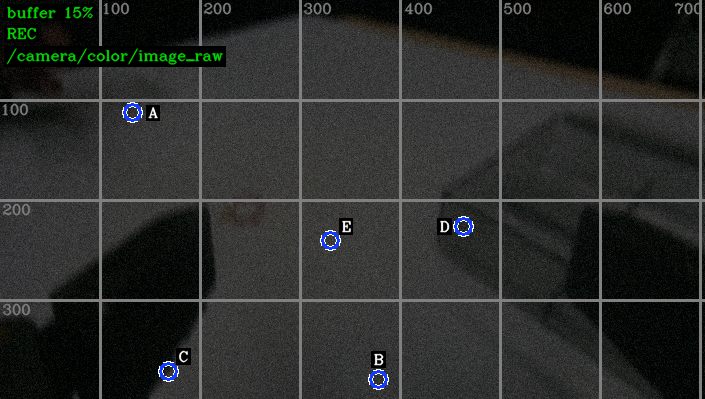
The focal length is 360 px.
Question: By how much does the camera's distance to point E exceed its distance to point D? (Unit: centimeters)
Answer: ~4.1cm

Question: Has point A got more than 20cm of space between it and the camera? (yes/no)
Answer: yes

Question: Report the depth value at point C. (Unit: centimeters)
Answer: ~15.7cm

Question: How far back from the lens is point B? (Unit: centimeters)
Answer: ~15.1cm

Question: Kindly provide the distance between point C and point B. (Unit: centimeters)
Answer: ~9.1cm

